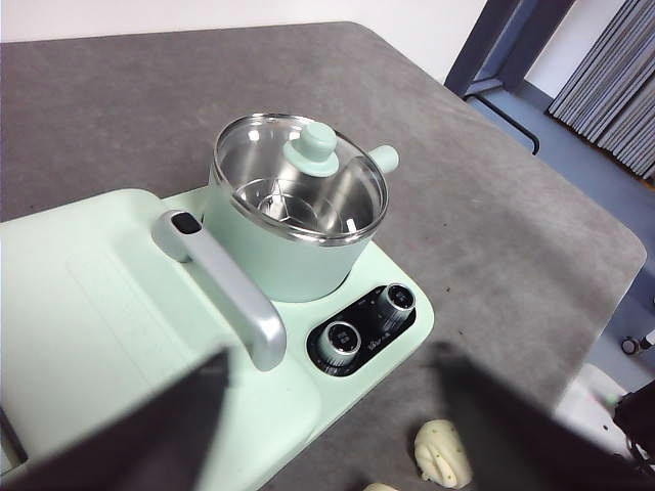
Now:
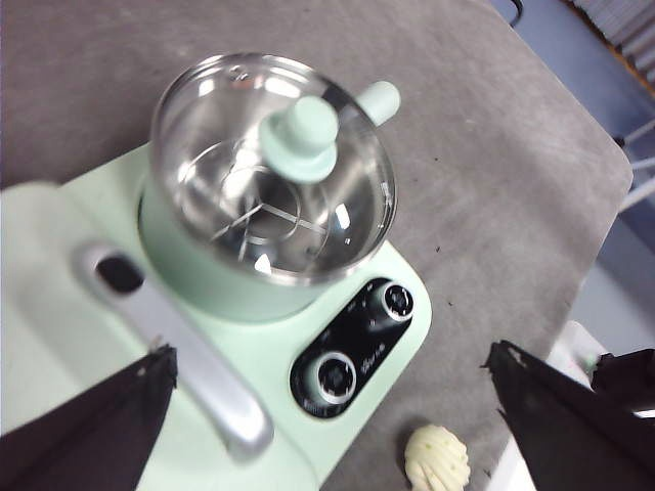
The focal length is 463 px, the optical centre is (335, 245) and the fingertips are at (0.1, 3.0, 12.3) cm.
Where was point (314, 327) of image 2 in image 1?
[330, 311]
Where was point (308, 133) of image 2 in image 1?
[317, 140]
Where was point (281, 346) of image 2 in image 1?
[302, 318]
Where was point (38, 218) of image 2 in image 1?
[134, 205]
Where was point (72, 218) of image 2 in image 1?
[156, 206]
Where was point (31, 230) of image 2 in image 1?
[128, 210]
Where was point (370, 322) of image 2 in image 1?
[378, 317]
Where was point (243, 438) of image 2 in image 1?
[263, 334]
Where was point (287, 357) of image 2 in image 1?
[305, 327]
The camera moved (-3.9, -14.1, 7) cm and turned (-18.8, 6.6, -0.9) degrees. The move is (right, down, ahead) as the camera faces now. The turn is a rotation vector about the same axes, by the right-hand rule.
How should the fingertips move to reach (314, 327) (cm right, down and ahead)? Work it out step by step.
Match in image 1: (330, 311)
Lens distortion: small
With the camera's turn undone = (330, 311) rotated by (18.8, -6.6, 0.9) degrees = (276, 157)
Disparity in y = 157 - 327 = -170 px
Pixels from centre = 157 - 245 = -88 px
Depth = (focal length * move down - pixels from centre * move ahead) / disparity = (463 * (-14.1) - (-88) * 7) / (-170) = (-6528.3 - (-616)) / (-170) = -5912.3 / (-170) = 34.8 cm
Right of the camera = (x - centre x) * depth / focal length = (314 - 335) * 34.8 / 463 = -1.6 cm
Down from the camera = (y - centre y) * depth / focal length = (327 - 245) * 34.8 / 463 = 6.2 cm
From the fingertips = (right, down, depth) - fingertips = (-1.6, 6.2, 34.8) - (0.1, 3.0, 12.3) = (-1.7, 3.2, 22.5) cm
Would closing now pinch that exact spot? no
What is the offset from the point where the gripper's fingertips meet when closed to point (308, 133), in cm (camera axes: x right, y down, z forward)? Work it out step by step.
Match in image 1: (317, 140)
Lens distortion: small
With the camera's turn undone = (317, 140) rotated by (18.8, -6.6, 0.9) degrees = (259, -43)
Disparity in y = -43 - 133 = -176 px
Pixels from centre = -43 - 245 = -288 px
Depth = (focal length * move down - pixels from centre * move ahead) / disparity = (463 * (-14.1) - (-288) * 7) / (-176) = (-6528.3 - (-2016)) / (-176) = -4512.3 / (-176) = 25.6 cm
Right of the camera = (x - centre x) * depth / focal length = (308 - 335) * 25.6 / 463 = -1.5 cm
Down from the camera = (y - centre y) * depth / focal length = (133 - 245) * 25.6 / 463 = -6.2 cm
From the fingertips = (right, down, depth) - fingertips = (-1.5, -6.2, 25.6) - (0.1, 3.0, 12.3) = (-1.6, -9.2, 13.3) cm
Would closing now pinch that exact spot? no
